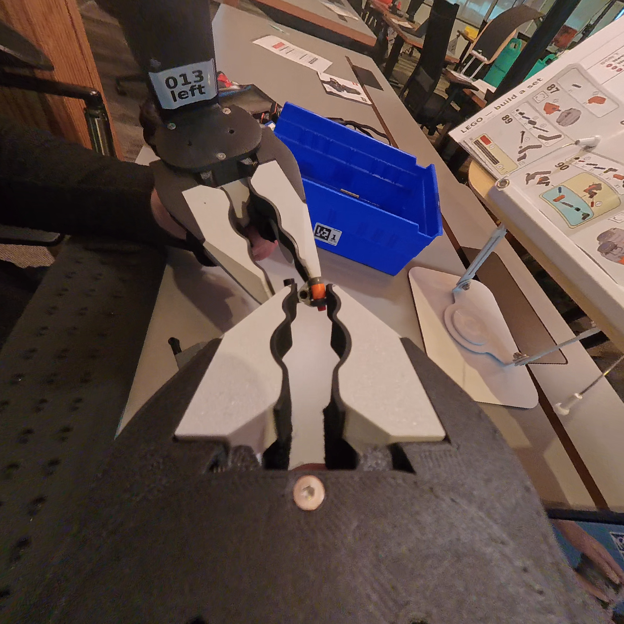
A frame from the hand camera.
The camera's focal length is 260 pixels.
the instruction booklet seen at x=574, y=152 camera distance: 28 cm
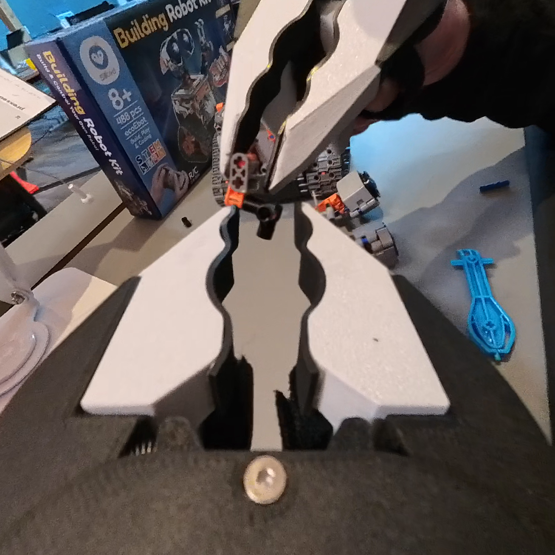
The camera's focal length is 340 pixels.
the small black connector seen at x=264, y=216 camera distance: 14 cm
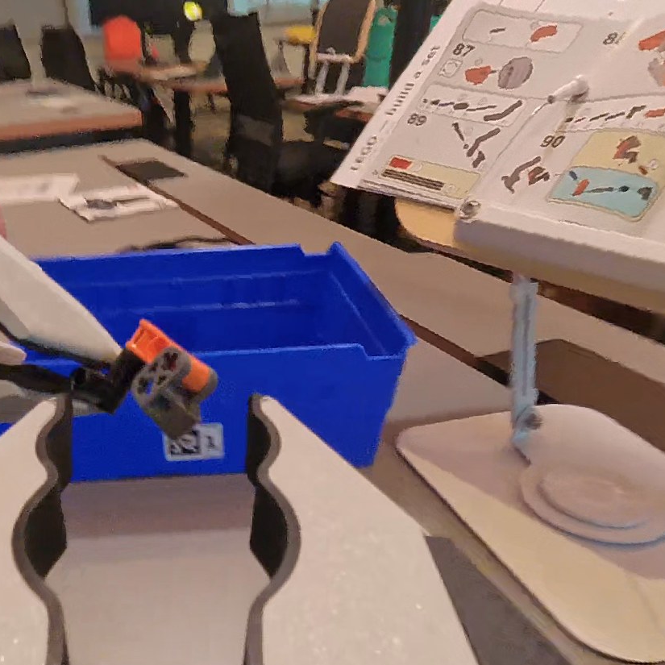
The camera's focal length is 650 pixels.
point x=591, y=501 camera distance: 45 cm
